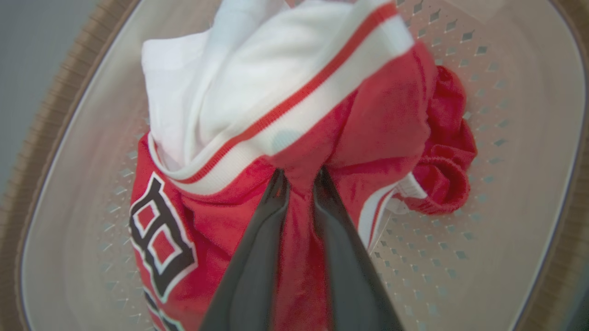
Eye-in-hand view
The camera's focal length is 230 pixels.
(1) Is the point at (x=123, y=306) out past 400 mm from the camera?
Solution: no
